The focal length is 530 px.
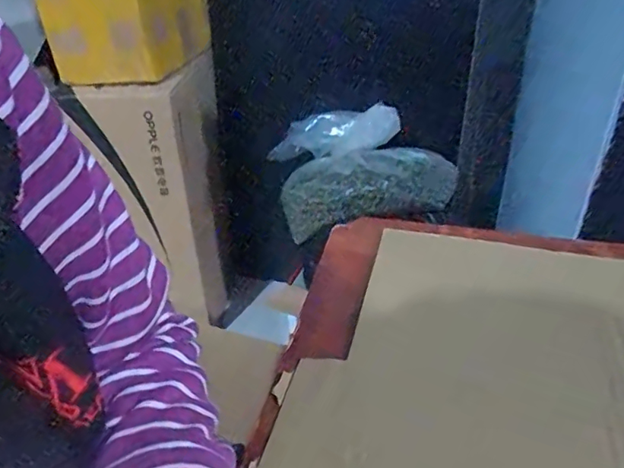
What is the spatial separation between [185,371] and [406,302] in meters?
0.230

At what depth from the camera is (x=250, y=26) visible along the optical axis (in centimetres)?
90.4

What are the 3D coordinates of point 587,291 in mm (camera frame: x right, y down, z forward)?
(226, 48, 455)

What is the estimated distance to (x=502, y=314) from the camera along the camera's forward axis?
437mm

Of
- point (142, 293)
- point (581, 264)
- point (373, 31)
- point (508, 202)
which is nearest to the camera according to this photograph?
point (142, 293)

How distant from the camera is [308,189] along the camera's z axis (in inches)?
36.56

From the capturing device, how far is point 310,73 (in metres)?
0.891

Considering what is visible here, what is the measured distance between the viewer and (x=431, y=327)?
0.439 metres

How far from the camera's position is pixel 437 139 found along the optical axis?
0.939m

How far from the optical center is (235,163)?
100.4 cm

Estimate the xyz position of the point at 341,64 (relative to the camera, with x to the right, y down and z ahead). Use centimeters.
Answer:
(4.4, -26.1, 84.1)

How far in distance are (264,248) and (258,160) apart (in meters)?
0.171

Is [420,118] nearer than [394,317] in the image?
No

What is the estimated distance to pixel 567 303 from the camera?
17.47 inches

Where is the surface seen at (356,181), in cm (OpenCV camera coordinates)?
(7.4, -8.8, 90.0)

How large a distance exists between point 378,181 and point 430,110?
138 millimetres

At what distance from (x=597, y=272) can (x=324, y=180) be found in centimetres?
51.6

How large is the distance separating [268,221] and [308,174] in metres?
0.115

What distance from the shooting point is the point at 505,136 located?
84.1cm

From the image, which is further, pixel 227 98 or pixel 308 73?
pixel 227 98

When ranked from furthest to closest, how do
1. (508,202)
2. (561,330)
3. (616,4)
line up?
(508,202)
(561,330)
(616,4)

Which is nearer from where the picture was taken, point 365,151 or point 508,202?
point 508,202

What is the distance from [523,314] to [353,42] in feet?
1.624
